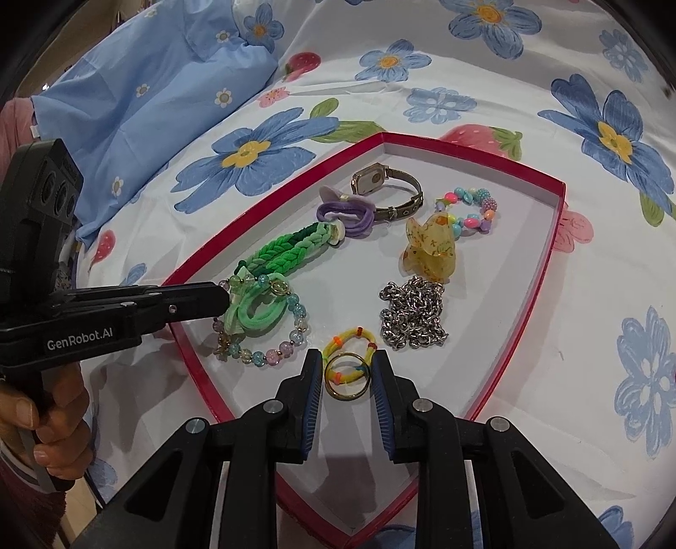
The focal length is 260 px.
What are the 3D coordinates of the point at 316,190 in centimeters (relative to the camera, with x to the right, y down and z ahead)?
(-2.6, -9.5, 23.7)

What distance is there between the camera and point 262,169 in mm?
296

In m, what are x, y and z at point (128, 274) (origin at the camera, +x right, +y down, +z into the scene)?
(-0.222, -0.016, 0.200)

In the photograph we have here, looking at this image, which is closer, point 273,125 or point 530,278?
point 530,278

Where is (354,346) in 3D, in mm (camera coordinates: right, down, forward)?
(6, 30, 139)

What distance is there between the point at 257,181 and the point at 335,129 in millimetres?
139

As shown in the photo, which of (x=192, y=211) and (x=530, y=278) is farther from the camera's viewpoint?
(x=192, y=211)

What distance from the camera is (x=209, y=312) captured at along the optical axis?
13.9 cm

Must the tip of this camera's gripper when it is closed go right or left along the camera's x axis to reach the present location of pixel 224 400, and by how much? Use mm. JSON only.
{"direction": "left", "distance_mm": 70}

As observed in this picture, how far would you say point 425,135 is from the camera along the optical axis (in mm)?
281

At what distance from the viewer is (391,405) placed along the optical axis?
79mm

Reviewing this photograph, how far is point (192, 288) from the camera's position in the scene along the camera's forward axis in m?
0.13

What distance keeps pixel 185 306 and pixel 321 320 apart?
0.08m

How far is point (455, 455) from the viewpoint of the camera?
0.177 ft

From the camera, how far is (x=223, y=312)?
0.486 feet

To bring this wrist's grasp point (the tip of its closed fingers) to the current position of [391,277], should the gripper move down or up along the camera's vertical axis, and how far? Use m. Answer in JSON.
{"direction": "up", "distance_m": 0.044}

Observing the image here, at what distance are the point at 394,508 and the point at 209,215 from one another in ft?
1.00

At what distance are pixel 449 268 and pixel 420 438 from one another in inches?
4.10

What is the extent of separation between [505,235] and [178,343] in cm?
23.3

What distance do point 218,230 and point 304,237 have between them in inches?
4.61

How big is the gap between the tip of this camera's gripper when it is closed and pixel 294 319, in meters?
0.04

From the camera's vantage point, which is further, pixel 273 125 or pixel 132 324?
pixel 273 125

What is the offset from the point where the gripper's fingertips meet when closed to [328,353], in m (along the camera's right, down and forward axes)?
(-0.009, -0.002, 0.008)

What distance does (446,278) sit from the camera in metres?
0.15

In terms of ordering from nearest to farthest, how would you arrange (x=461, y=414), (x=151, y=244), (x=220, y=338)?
(x=461, y=414) < (x=220, y=338) < (x=151, y=244)

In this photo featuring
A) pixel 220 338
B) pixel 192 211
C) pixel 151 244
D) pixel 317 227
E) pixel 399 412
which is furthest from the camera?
pixel 192 211

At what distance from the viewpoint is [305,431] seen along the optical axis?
0.07m
